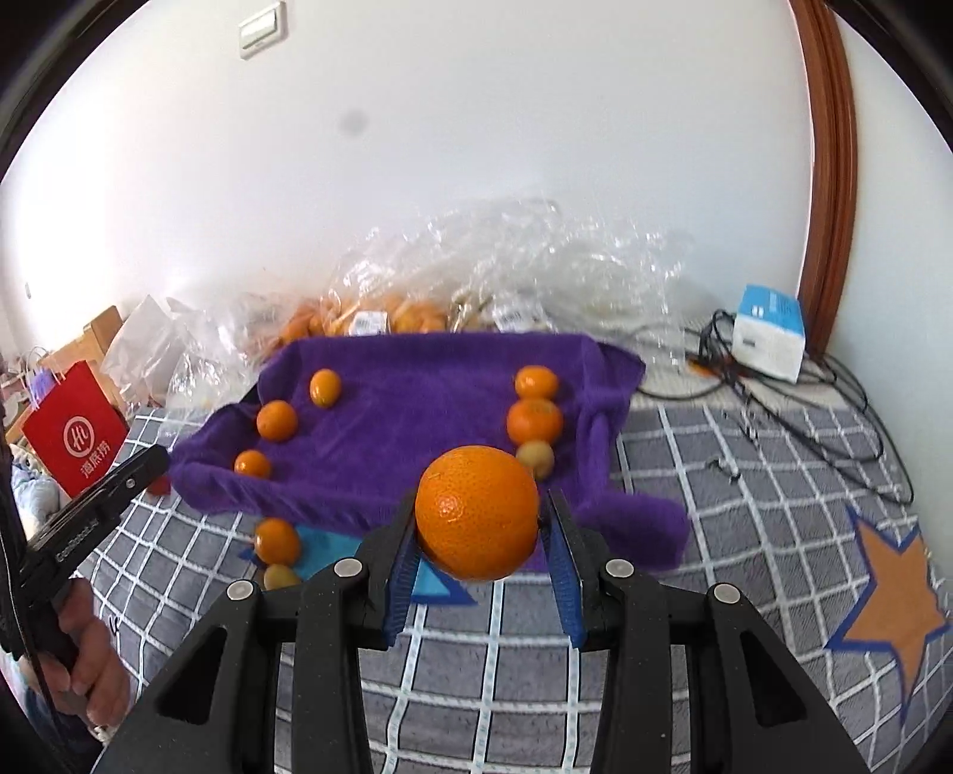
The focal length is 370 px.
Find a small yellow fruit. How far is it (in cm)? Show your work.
Pixel: (537, 455)
Edge pixels: (525, 443), (551, 472)
Span in pixels = √((551 − 525)² + (472 − 443)²) = 39 px
Physical span ≈ 2.6 cm
Depth = focal length × physical span / span in pixels = 370 × 2.6 / 39 = 24.7 cm
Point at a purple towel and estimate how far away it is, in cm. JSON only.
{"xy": [418, 396], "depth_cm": 33.3}
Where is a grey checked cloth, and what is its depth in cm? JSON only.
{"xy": [484, 686], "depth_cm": 14.6}
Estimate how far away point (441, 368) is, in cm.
36.1
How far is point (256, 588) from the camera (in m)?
0.064
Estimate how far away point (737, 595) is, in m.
0.060
